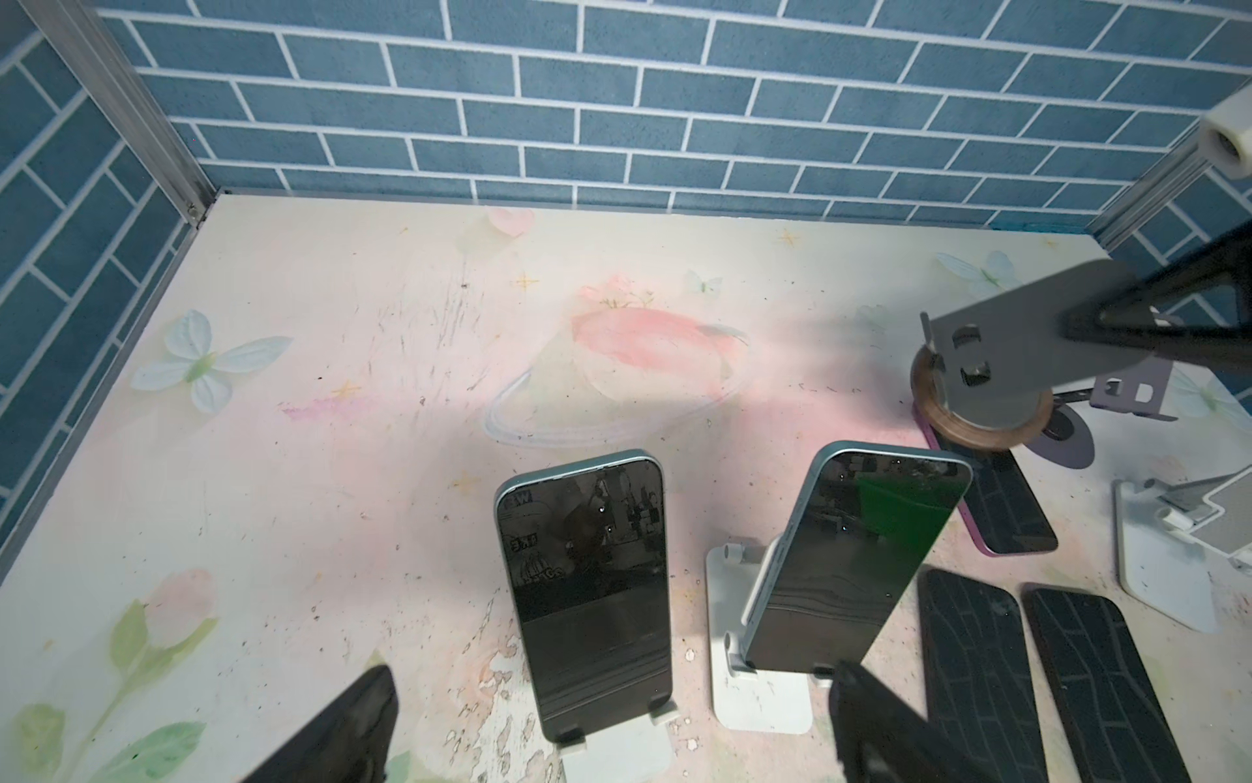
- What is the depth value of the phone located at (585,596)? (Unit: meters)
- Approximately 0.197 m.
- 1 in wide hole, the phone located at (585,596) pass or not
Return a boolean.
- False
